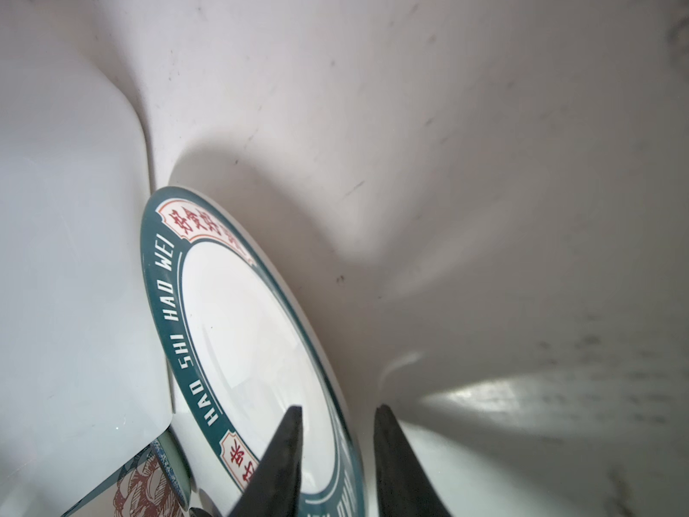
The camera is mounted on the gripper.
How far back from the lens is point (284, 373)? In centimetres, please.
13.0 centimetres
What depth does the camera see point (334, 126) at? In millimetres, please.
76 millimetres
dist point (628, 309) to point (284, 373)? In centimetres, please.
11.6 centimetres
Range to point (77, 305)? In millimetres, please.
161 millimetres
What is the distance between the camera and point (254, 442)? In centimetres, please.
18.2 centimetres
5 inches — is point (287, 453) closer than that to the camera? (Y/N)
Y
